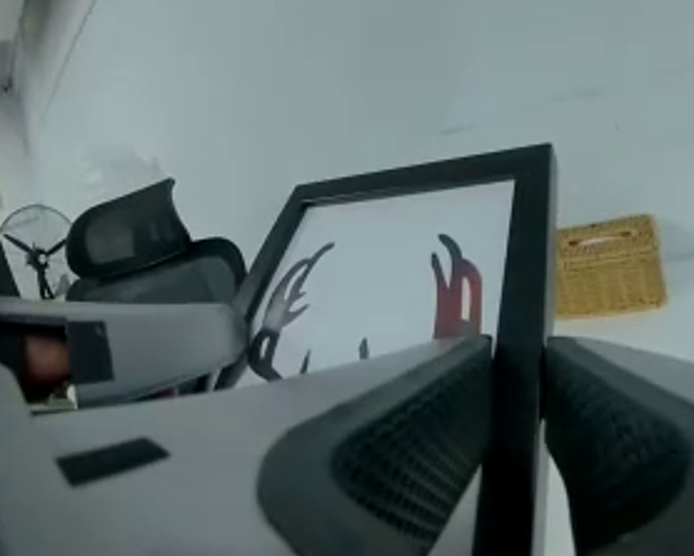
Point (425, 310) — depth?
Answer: 14.2 cm
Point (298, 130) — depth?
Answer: 88.0 cm
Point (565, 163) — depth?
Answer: 51.1 cm
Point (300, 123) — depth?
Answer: 86.6 cm
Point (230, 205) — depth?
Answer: 121.7 cm
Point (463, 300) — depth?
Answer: 13.3 cm
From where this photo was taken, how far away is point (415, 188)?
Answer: 15.9 cm
